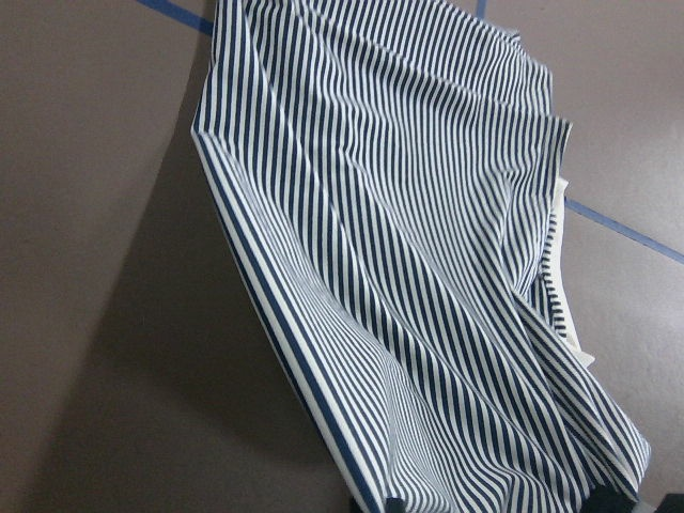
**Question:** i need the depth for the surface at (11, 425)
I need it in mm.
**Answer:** 286

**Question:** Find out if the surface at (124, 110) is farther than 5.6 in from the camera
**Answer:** Yes.

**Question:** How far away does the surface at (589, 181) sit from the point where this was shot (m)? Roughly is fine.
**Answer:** 0.53

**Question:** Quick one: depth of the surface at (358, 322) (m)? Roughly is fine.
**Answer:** 0.33

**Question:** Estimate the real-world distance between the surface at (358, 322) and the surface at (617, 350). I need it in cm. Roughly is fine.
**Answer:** 31

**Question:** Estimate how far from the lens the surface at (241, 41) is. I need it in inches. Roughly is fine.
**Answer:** 14

